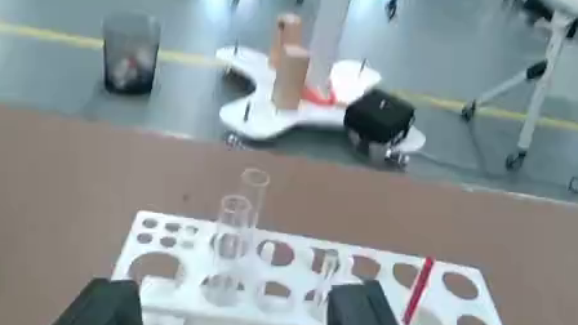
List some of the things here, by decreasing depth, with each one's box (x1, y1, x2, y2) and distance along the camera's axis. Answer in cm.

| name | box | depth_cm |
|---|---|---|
| brown cardboard box | [270, 14, 302, 68] | 221.5 |
| black trash bin | [103, 13, 161, 94] | 205.8 |
| white wheeled base | [217, 46, 426, 155] | 193.9 |
| brown cardboard box | [272, 45, 310, 110] | 192.5 |
| black bag | [344, 89, 415, 146] | 191.9 |
| clear glass test tube | [310, 249, 341, 320] | 29.8 |
| clear glass test tube | [208, 195, 252, 306] | 27.4 |

